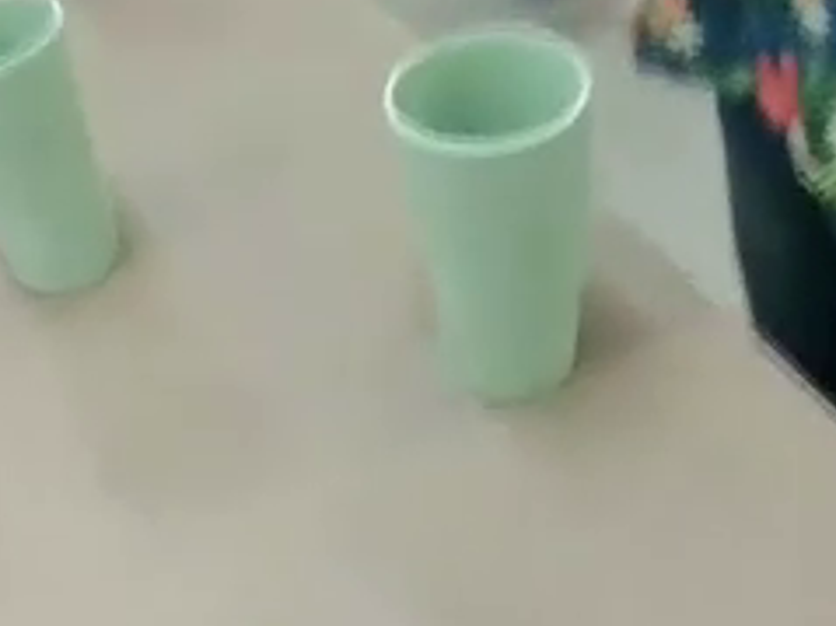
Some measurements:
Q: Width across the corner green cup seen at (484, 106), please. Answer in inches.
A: 3.1
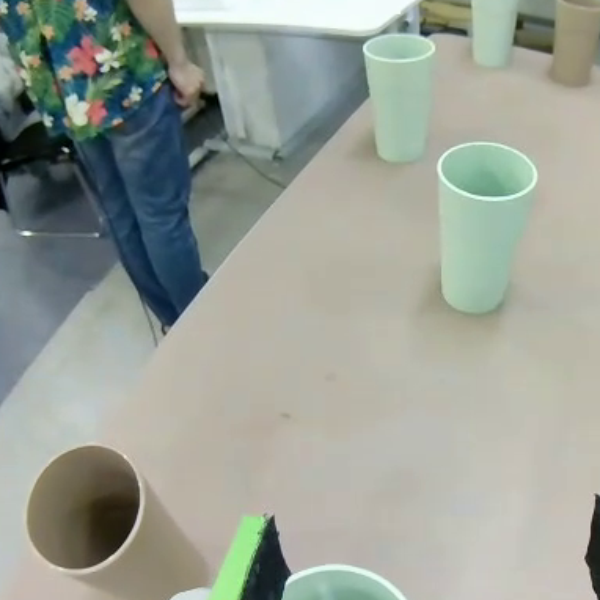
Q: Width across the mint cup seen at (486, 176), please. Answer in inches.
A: 3.0
